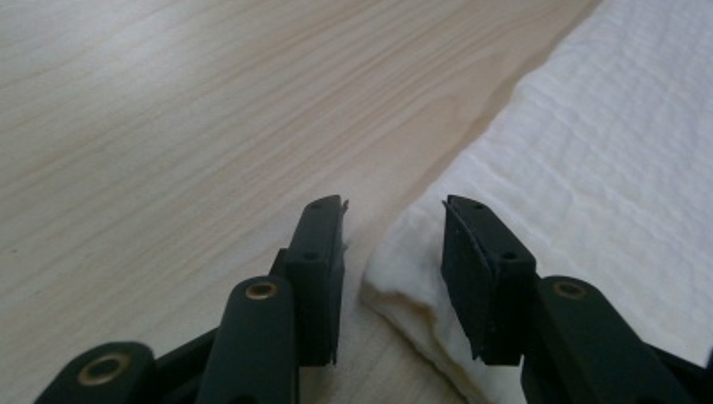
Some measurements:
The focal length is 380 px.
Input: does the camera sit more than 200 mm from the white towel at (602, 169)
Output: Nope.
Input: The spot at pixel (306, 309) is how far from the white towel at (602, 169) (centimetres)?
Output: Roughly 12.9 cm.
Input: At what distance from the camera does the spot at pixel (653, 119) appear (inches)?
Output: Maybe 6.4 in.
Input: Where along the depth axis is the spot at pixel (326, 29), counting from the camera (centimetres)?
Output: 16.0 cm from the camera.
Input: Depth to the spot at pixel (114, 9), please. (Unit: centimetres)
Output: The depth is 14.8 cm.
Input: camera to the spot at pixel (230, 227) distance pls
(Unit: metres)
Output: The depth is 0.111 m.
